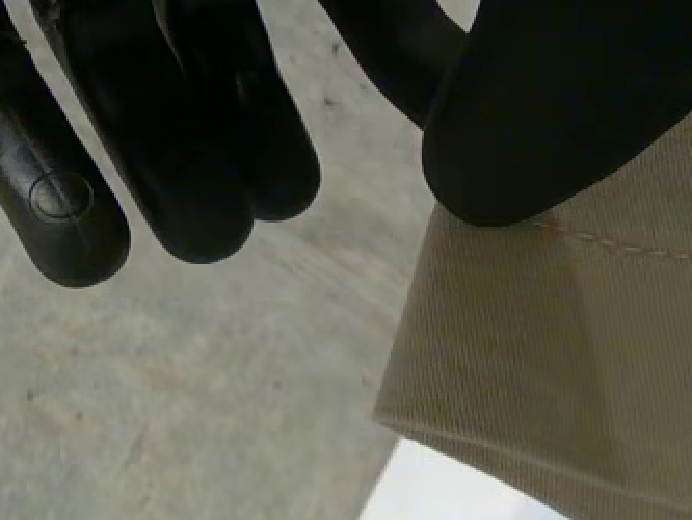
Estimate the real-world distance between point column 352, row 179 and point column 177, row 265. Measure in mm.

~130 mm

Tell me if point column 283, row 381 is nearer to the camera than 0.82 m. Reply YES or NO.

YES

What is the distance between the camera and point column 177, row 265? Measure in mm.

That's 502 mm.

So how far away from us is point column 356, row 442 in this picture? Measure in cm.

Point column 356, row 442 sits about 52.2 cm away.

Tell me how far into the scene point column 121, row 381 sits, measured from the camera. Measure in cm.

48.2 cm.

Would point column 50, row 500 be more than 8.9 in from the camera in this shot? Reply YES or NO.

YES

